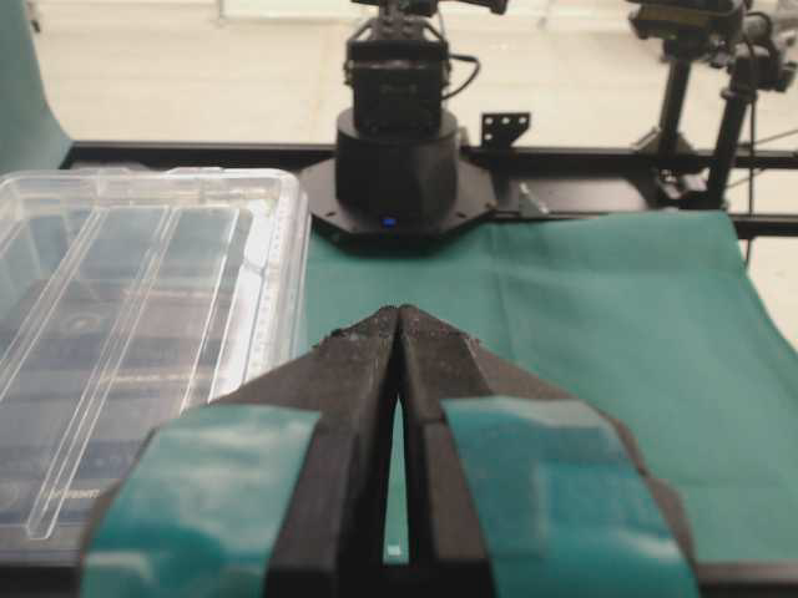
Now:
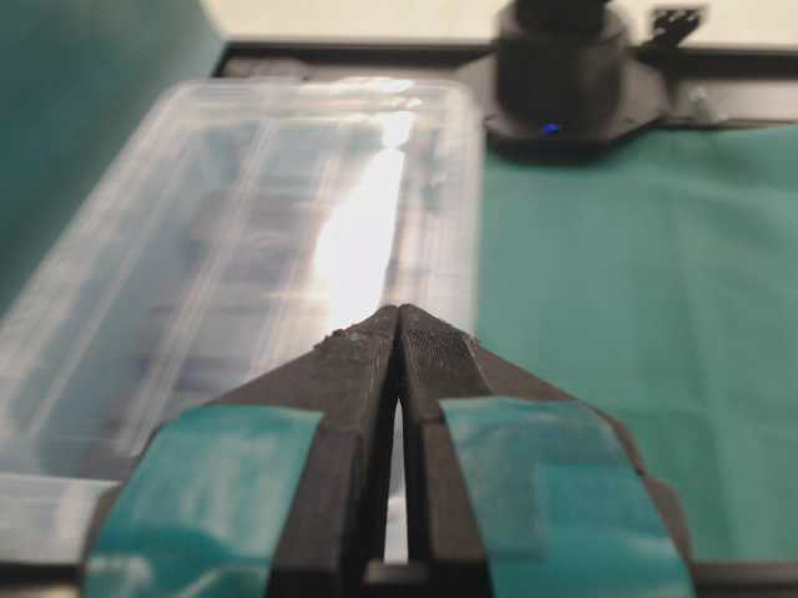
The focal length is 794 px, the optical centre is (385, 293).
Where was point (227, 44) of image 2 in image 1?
[70, 147]
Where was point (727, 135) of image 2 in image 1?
[550, 226]
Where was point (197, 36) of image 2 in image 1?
[41, 137]
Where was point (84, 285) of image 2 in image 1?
out of view
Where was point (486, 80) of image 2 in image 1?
[326, 181]
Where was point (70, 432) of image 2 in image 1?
out of view
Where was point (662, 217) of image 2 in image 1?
[494, 302]
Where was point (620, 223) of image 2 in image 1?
[455, 308]
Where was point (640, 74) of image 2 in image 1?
[471, 174]
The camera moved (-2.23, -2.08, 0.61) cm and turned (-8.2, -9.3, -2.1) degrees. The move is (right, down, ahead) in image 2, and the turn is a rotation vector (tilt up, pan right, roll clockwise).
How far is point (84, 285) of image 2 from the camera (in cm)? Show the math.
In image 1: out of view, so can't triangulate
Depth ≈ 39.0 cm
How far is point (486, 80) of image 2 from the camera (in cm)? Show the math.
In image 1: (326, 181)
Lens distortion: small
Corrected for the turn = (326, 181) rotated by (8.2, 9.3, 2.1) degrees = (462, 62)
Parallax in x = 462 - 486 = -24 px
Pixels from centre = 462 - 385 = 77 px
Depth = (focal length * move right - pixels from centre * move ahead) / parallax = (794 * (-2.23) - 77 * 0.61) / (-24) = (-1770.62 - 46.97) / (-24) = -1817.59 / (-24) = 75.7 cm
